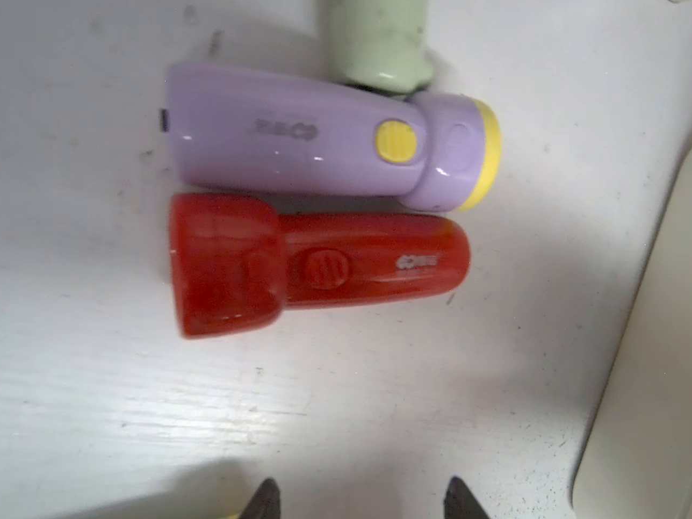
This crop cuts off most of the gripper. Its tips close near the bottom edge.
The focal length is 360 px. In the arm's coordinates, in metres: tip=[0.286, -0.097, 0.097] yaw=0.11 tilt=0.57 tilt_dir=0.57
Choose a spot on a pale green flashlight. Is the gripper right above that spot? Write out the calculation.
Pale green flashlight: at (377, 28)
Where the gripper would land: (269, 367)
Gap right in the image ≈ 0.034 m
Gap up in the image ≈ 0.124 m
Image right, in the arm's axes = (cos(yaw), sin(yaw)) = (cos(0.11), sin(0.11)) = (0.994, 0.110)
Image up, in the arm's axes = (-sin(yaw), cos(yaw)) = (-0.110, 0.994)
Move = gap right · image right + gap up · image up = 0.034 · (0.994, 0.110) + 0.124 · (-0.110, 0.994) = (0.020, 0.127) m
Target = tip + move = (0.286, -0.097) + (0.020, 0.127) = (0.306, 0.030) m
Length of the move = √(0.020² + 0.127²) = 0.129 m
Lined up (within 0.02 m)? 0.129 ≥ 0.02, so no
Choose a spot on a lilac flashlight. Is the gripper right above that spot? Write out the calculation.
Lilac flashlight: at (321, 136)
Where the gripper would land: (269, 367)
Gap right in the image ≈ 0.011 m
Gap up in the image ≈ 0.089 m
Image right, in the arm's axes = (cos(yaw), sin(yaw)) = (cos(0.11), sin(0.11)) = (0.994, 0.110)
Image up, in the arm's axes = (-sin(yaw), cos(yaw)) = (-0.110, 0.994)
Move = gap right · image right + gap up · image up = 0.011 · (0.994, 0.110) + 0.089 · (-0.110, 0.994) = (0.001, 0.090) m
Target = tip + move = (0.286, -0.097) + (0.001, 0.090) = (0.287, -0.007) m
Length of the move = √(0.001² + 0.090²) = 0.090 m
Lined up (within 0.02 m)? 0.090 ≥ 0.02, so no
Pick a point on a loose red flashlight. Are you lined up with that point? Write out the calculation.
Loose red flashlight: at (321, 262)
Where the gripper would land: (269, 367)
Gap right in the image ≈ 0.009 m
Gap up in the image ≈ 0.050 m
Image right, in the arm's axes = (cos(yaw), sin(yaw)) = (cos(0.11), sin(0.11)) = (0.994, 0.110)
Image up, in the arm's axes = (-sin(yaw), cos(yaw)) = (-0.110, 0.994)
Move = gap right · image right + gap up · image up = 0.009 · (0.994, 0.110) + 0.050 · (-0.110, 0.994) = (0.003, 0.051) m
Target = tip + move = (0.286, -0.097) + (0.003, 0.051) = (0.289, -0.046) m
Length of the move = √(0.003² + 0.051²) = 0.051 m
Lined up (within 0.02 m)? 0.051 ≥ 0.02, so no
